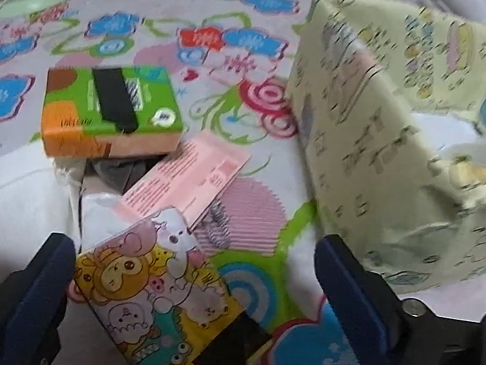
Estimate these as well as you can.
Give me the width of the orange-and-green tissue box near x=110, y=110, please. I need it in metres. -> Roughly 0.070 metres.
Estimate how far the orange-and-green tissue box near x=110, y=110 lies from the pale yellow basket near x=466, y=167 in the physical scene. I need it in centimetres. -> Roughly 15.2 centimetres in a straight line.
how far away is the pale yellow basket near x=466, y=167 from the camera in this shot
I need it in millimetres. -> Roughly 70 millimetres from the viewpoint.
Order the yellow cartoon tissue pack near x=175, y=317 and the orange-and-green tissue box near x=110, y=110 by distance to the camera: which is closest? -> The yellow cartoon tissue pack, by the look of it.
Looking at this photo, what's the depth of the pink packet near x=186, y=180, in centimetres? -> Roughly 18.5 centimetres from the viewpoint.
